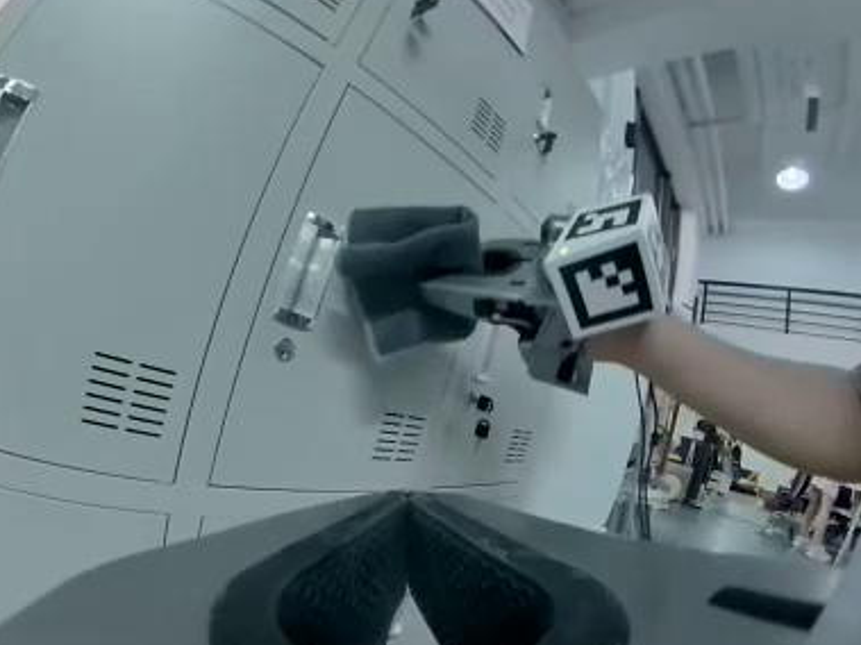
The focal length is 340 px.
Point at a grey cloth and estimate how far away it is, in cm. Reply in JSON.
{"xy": [394, 250], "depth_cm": 27.4}
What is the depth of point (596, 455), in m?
0.786
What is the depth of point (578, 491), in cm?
77.0
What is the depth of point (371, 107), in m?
0.331
